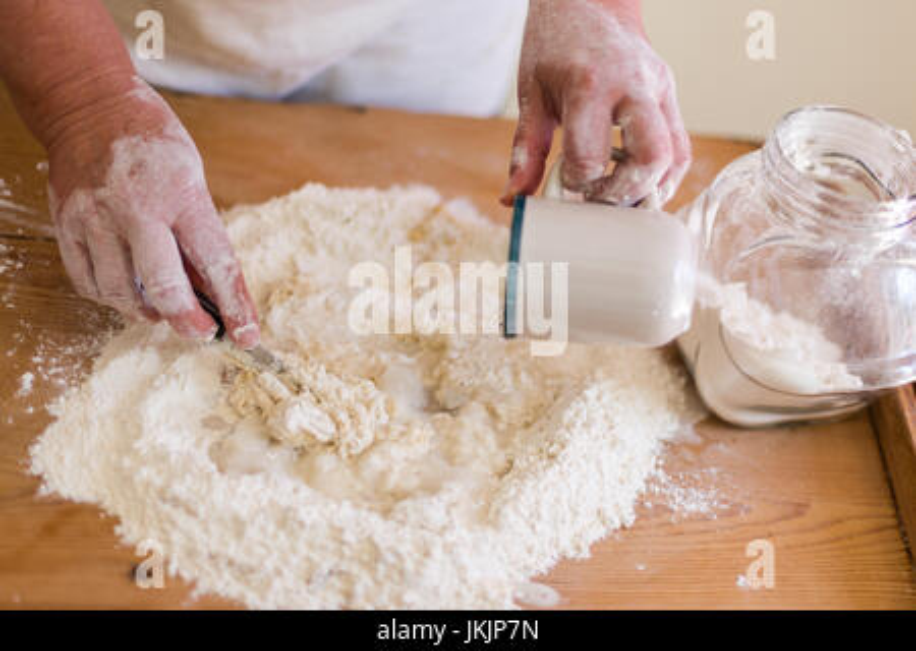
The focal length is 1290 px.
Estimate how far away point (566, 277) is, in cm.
69.1
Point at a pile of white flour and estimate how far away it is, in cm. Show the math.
Pixel: (363, 430)
Edge pixels: (51, 430), (693, 418)
Size in pixels = √((693 − 51)² + (430 − 418)²) = 642 px
Physical size ≈ 38.0 cm
Distance from the camera = focal length × physical size / size in pixels = 1290 × 38.0 / 642 = 76.4 cm
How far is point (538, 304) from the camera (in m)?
0.692
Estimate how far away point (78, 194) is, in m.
0.743
